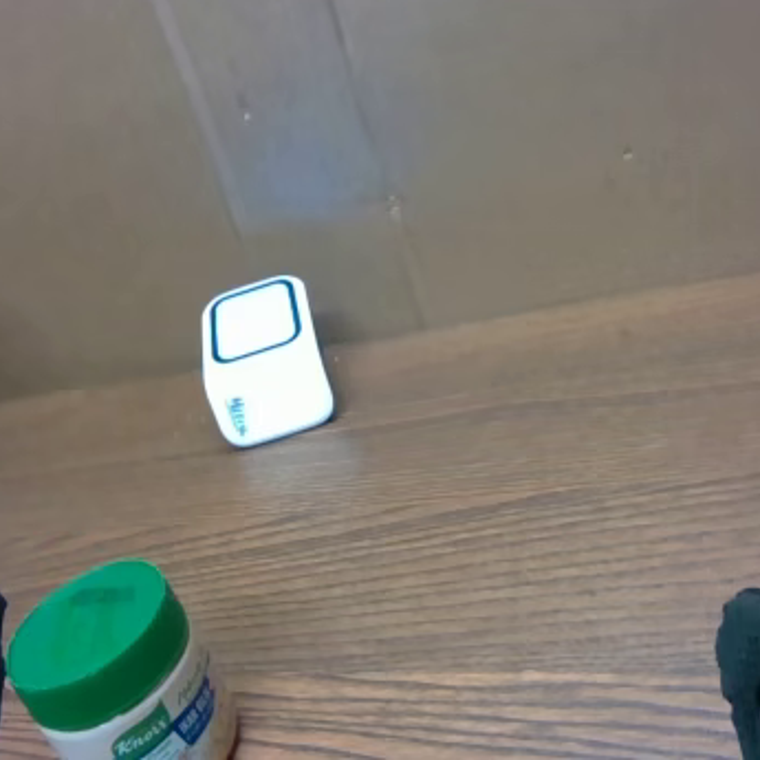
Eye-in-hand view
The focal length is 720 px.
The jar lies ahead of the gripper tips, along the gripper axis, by 112 millimeters.
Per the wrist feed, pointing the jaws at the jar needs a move down.
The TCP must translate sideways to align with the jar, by 96 millimeters to the left.
